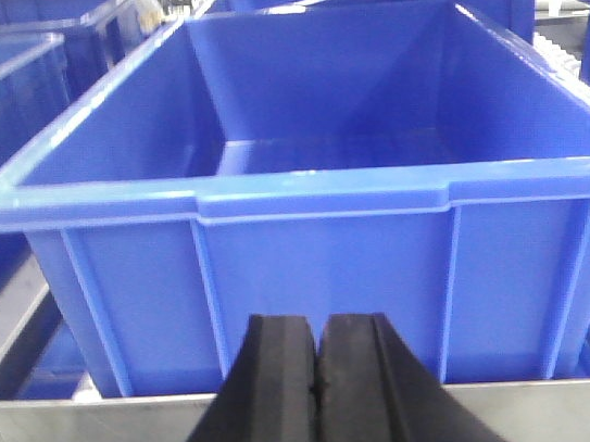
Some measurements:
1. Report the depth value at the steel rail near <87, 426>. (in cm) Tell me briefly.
I'd estimate 34.8 cm.
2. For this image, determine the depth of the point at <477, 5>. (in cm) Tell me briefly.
It's roughly 66.1 cm from the lens.
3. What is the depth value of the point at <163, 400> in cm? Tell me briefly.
It's 33.9 cm away.
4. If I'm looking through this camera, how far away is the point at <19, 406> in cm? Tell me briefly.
Roughly 34.3 cm.
